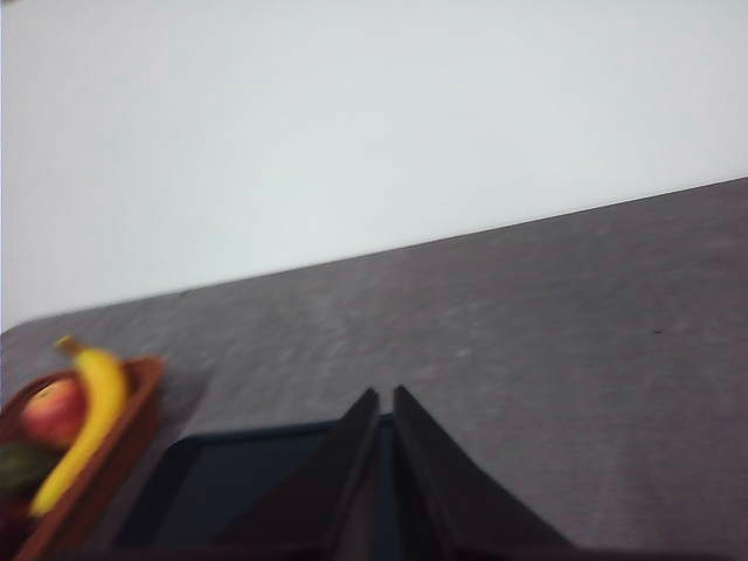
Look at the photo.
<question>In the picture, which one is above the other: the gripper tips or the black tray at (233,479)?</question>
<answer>The gripper tips.</answer>
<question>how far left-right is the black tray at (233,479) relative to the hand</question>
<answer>5.4 inches left.</answer>
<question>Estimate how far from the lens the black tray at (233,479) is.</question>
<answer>~19.0 inches.</answer>
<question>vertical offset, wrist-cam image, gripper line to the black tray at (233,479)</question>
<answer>10.8 inches down.</answer>
